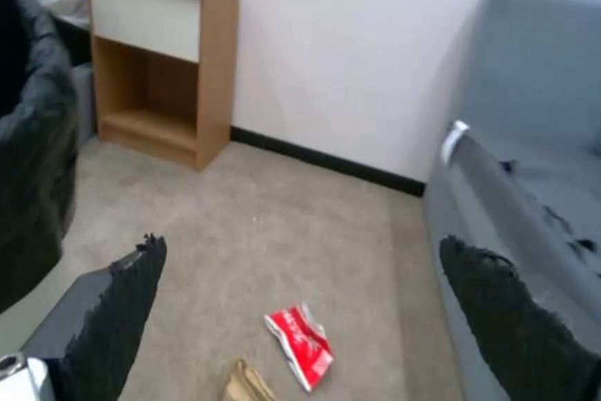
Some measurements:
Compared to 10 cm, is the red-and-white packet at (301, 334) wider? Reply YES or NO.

NO

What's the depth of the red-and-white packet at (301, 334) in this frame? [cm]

68.8 cm

